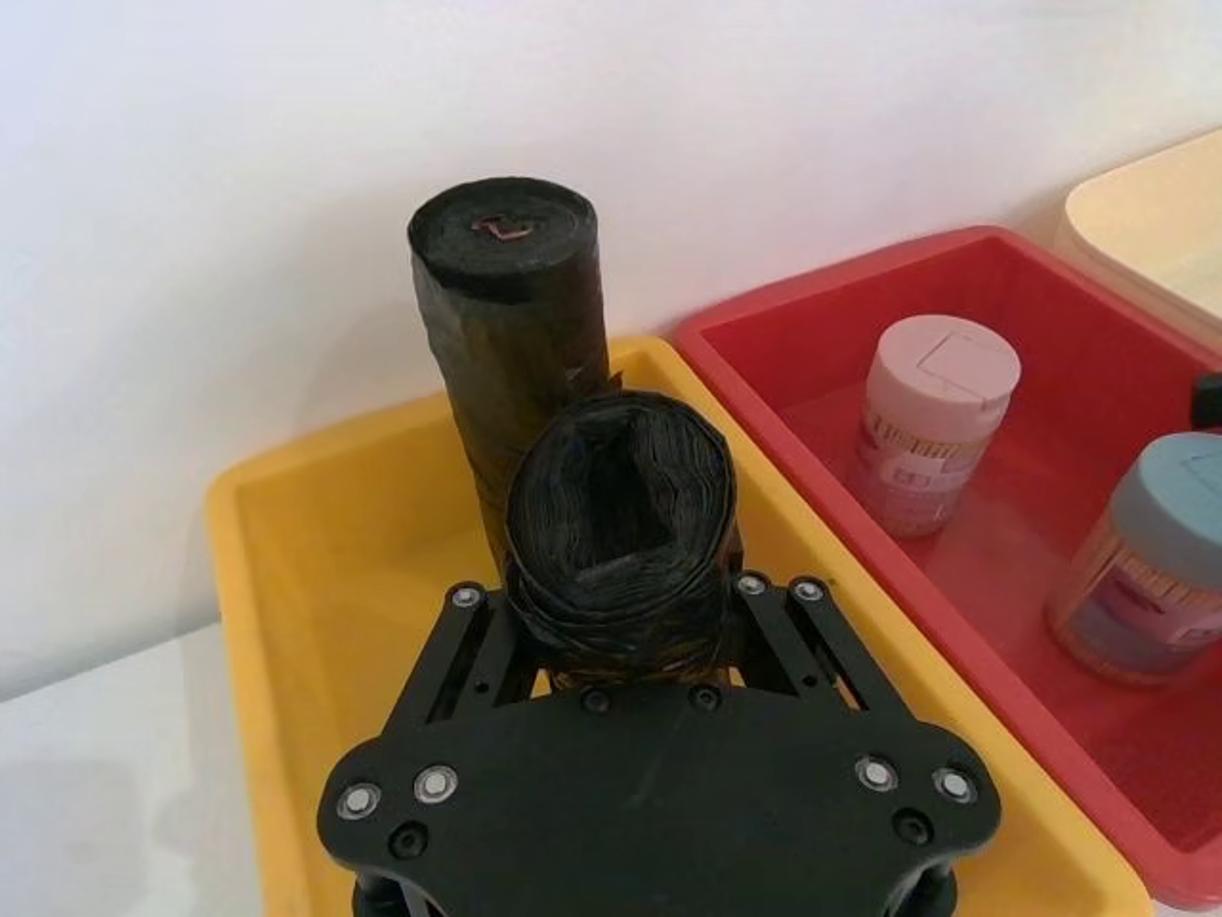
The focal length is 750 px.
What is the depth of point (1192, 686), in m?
0.27
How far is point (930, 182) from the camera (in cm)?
34.0
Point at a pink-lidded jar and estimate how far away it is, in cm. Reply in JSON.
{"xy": [944, 373], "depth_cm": 27.0}
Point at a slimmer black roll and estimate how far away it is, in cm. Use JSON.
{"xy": [503, 247], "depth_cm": 18.3}
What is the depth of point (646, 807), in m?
0.10
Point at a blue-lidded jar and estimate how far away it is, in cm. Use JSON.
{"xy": [1135, 610], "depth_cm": 24.6}
